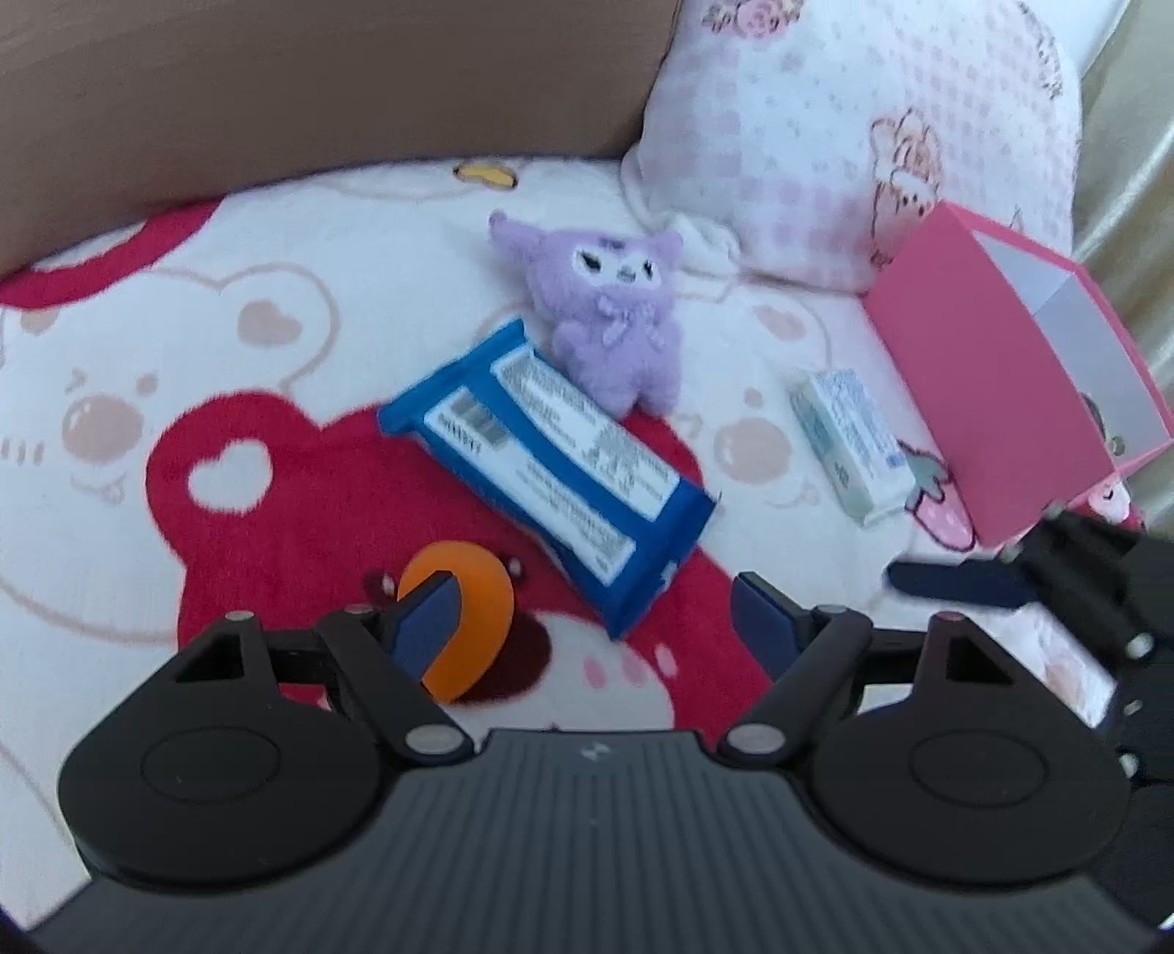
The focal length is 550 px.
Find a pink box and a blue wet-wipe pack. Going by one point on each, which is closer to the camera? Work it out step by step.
Pink box: pixel (1013, 390), depth: about 24.8 cm
Blue wet-wipe pack: pixel (551, 470), depth: about 20.6 cm
Compare the depths: 20.6 < 24.8
Closer: blue wet-wipe pack
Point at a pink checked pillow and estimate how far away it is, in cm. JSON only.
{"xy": [844, 147], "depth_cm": 30.1}
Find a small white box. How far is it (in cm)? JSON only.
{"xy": [852, 448], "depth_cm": 26.4}
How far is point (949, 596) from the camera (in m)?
0.152
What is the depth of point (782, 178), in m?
0.294
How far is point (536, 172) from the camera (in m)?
0.327
